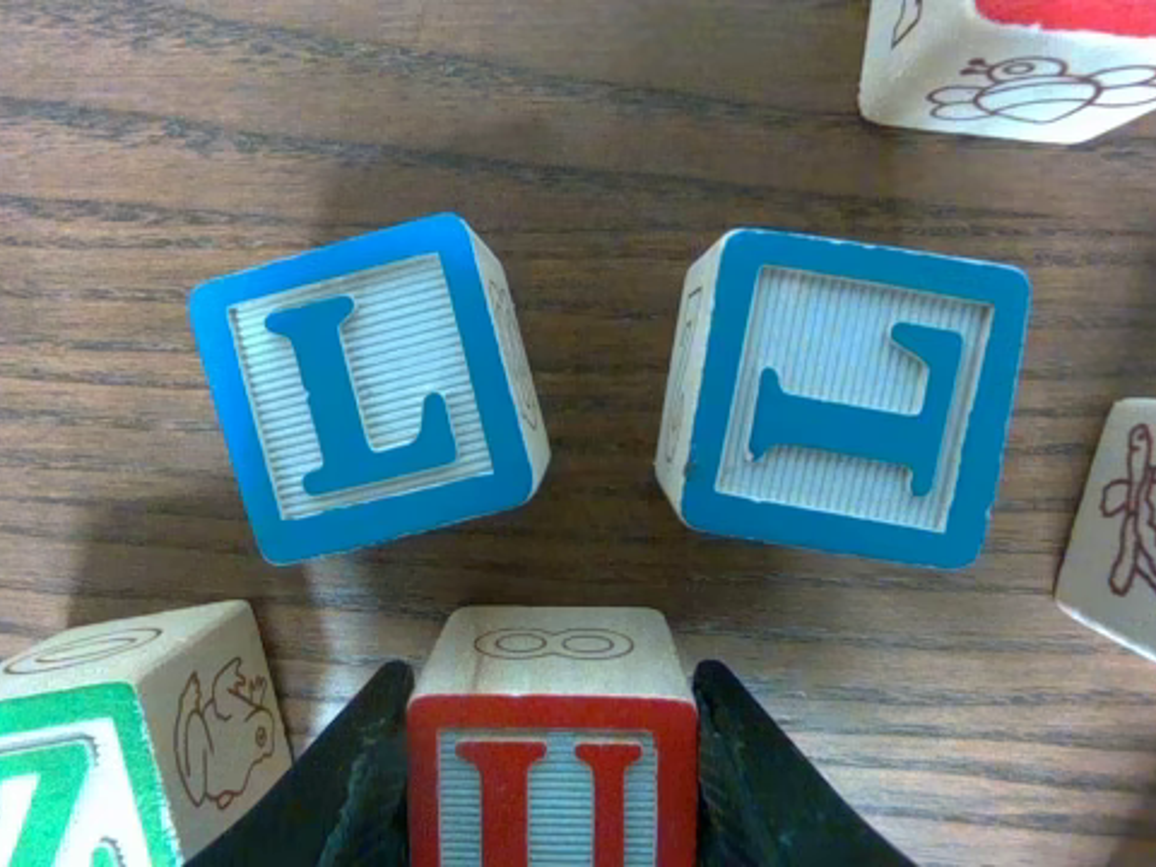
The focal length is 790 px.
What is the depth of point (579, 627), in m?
0.099
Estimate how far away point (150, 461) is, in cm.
11.1
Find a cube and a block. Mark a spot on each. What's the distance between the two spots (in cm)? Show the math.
Cube: at (102, 750), depth ≈ 8.3 cm
Block: at (357, 338), depth ≈ 7.7 cm
Offset in the image plane ≈ 5.2 cm
Depth offset = 8.3 - 7.7 = 0.6 cm
Straight-line distance = √(offset in the image plane² + depth offset²) = √(5.2² + 0.6²) = 5.2 cm
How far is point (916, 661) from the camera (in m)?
0.107
